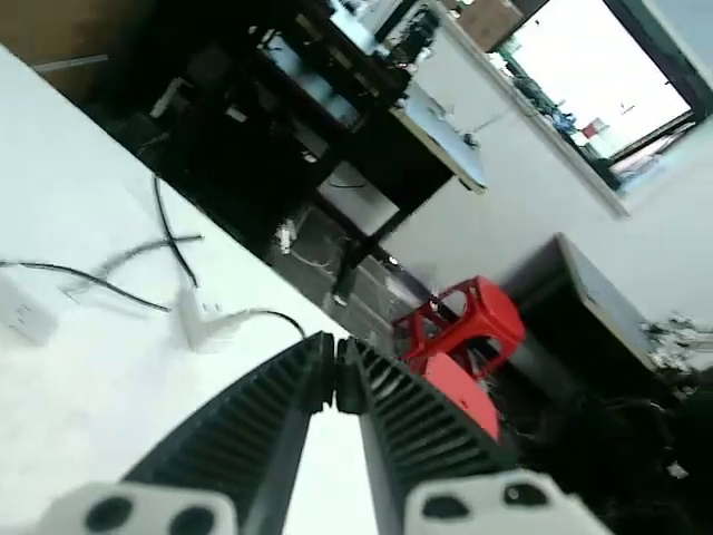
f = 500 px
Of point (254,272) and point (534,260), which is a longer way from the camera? Point (534,260).
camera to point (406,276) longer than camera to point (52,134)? Yes.
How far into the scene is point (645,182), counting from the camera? 6.8 ft.
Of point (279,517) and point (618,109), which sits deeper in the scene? Point (618,109).
